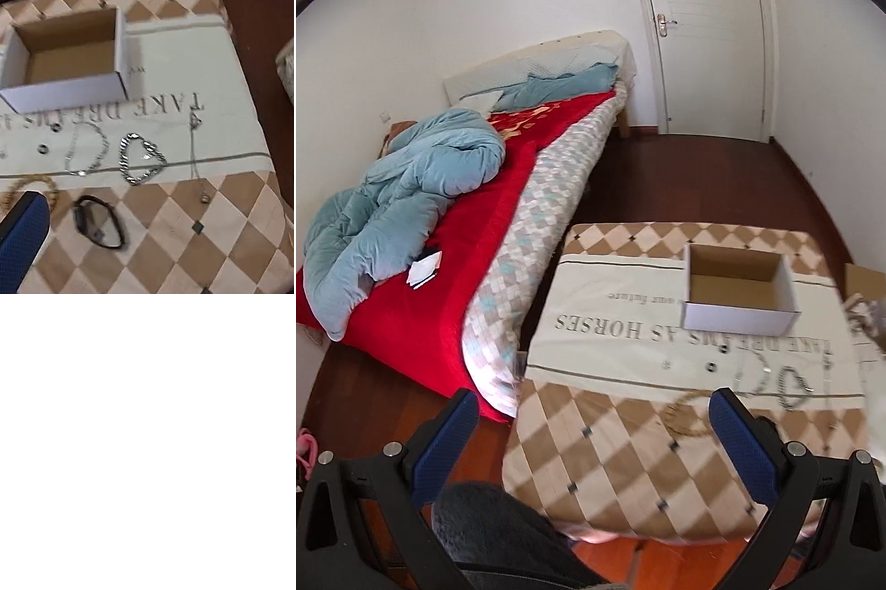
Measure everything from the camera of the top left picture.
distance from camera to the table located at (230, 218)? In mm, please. Roughly 384 mm from the viewpoint.
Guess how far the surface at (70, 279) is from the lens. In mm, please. The camera is 381 mm from the surface at (70, 279).
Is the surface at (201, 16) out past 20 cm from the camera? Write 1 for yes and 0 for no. 1
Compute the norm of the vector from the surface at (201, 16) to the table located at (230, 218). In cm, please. Around 32.6 cm, point to point.
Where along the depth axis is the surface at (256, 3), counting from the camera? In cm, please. Close to 107.2 cm.
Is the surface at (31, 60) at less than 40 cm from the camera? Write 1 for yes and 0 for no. 0
